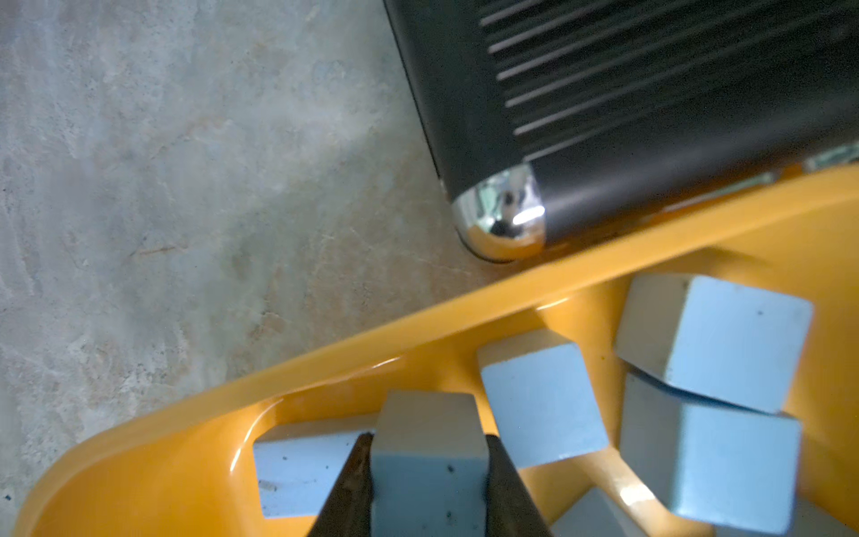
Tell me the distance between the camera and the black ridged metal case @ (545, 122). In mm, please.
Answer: 58mm
